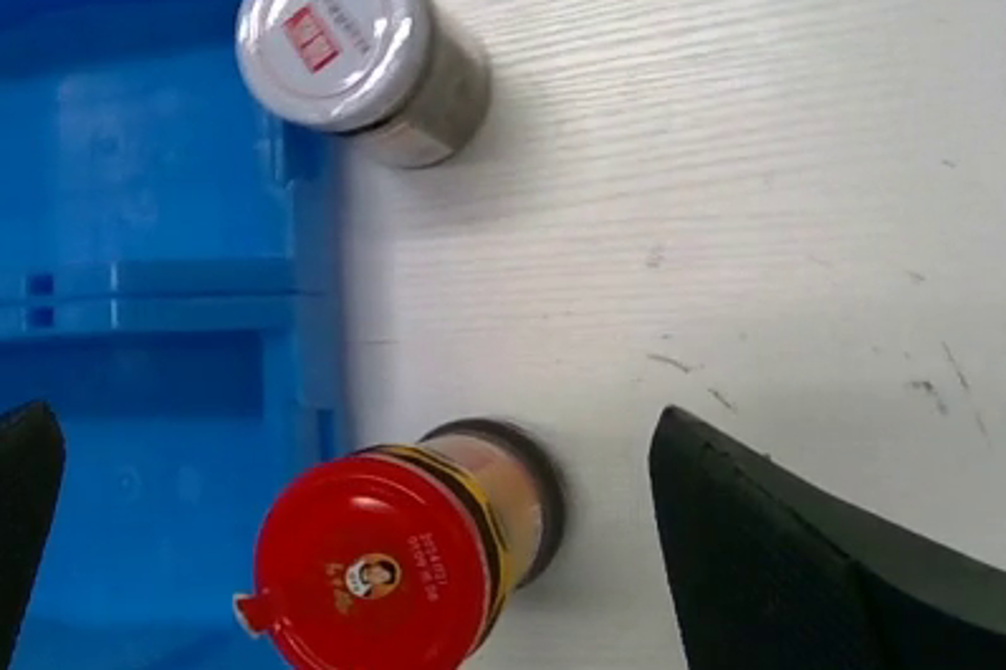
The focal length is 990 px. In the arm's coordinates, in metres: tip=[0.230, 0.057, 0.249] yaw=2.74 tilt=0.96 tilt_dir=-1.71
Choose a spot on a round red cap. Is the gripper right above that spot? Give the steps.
Round red cap: pixel (375, 585)
Going straight down, the gripper lands at: (600, 379)
Error right in the image ≈ -0.038 m
Error up in the image ≈ -0.051 m
Image right, in the arm's axes = (cos(yaw), sin(yaw)) = (cos(2.74), sin(2.74)) = (-0.920, 0.391)
Image up, in the arm's axes = (-sin(yaw), cos(yaw)) = (-0.391, -0.920)
Move = error right × image right + error up × image up = -0.038 × (-0.920, 0.391) + (-0.051) × (-0.391, -0.920) = (0.055, 0.032) m
Goal = tip + move = (0.230, 0.057) + (0.055, 0.032) = (0.285, 0.089) m
Length of the move = √(0.055² + 0.032²) = 0.064 m
Lined up (within 0.02 m)? 0.064 ≥ 0.02, so no
